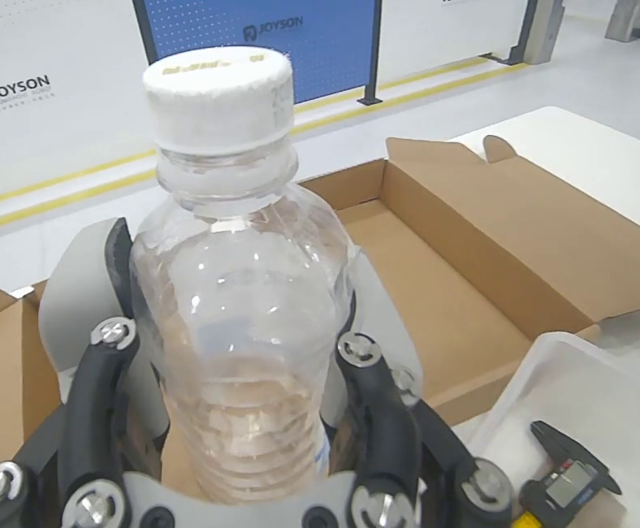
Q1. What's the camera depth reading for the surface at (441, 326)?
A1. 1.4 ft

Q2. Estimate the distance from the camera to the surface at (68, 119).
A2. 6.2 ft

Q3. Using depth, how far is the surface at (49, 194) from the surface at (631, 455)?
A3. 8.2 ft

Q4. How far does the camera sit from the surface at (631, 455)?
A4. 1.1 ft

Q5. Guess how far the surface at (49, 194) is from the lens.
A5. 6.5 ft

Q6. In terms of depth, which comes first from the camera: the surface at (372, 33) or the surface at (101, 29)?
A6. the surface at (101, 29)

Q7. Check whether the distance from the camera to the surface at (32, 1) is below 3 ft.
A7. no

